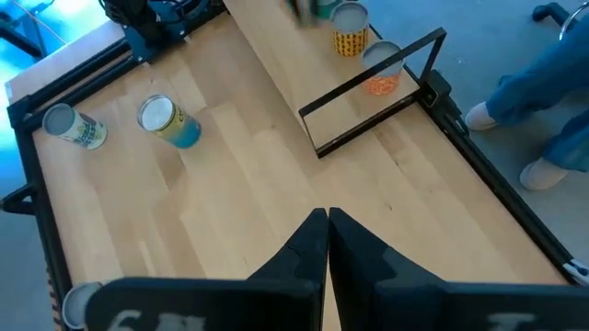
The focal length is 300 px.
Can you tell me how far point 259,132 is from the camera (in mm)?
567

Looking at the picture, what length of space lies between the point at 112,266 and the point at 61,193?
207 millimetres

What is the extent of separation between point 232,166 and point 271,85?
0.18 m

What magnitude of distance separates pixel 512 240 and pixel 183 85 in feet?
2.16

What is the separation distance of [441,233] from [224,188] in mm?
375

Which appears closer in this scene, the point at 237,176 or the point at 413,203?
the point at 413,203

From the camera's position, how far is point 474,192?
467 millimetres

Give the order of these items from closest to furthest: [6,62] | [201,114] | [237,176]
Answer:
[237,176] < [201,114] < [6,62]

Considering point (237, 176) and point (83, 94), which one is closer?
point (237, 176)

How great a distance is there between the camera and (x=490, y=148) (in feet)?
4.09

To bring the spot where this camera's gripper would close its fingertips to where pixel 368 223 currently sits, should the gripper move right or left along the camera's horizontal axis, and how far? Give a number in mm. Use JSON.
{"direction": "right", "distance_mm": 106}

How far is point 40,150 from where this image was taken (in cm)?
65.4

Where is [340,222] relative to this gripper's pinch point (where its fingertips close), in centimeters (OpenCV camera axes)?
(0.4, -0.2, -1.8)

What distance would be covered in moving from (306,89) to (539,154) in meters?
1.19

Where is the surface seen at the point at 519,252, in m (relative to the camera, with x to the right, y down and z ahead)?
(0.328, 0.124, 0.433)

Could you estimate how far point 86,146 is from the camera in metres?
0.61

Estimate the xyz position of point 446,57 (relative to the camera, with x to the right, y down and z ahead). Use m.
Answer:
(0.720, -0.532, 1.417)

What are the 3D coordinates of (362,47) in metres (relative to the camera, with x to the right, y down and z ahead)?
(0.113, -0.210, 0.514)

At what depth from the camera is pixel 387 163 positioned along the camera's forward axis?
0.51 m

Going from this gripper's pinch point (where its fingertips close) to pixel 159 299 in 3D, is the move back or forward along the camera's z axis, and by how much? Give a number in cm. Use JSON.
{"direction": "back", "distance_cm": 7.4}

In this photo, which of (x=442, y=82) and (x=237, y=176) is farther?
(x=237, y=176)

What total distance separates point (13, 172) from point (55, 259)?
1.75 m

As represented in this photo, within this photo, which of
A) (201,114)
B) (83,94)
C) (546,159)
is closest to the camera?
(201,114)

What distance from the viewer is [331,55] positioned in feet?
1.75

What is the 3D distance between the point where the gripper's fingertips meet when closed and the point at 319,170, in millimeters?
415

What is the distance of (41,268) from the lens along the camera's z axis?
1529 millimetres

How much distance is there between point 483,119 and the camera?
1193 millimetres
